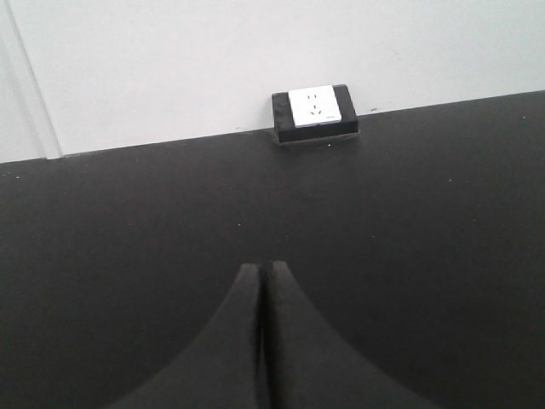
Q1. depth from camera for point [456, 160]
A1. ~631 millimetres

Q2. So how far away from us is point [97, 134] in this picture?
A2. ~827 millimetres

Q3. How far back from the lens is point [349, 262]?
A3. ~450 millimetres

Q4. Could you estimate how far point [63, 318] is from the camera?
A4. ~416 millimetres

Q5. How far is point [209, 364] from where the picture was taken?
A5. ~69 millimetres

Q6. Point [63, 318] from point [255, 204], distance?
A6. ~271 millimetres

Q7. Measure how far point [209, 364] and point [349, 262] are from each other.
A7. ~398 millimetres

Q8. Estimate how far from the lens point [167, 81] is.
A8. ~791 millimetres

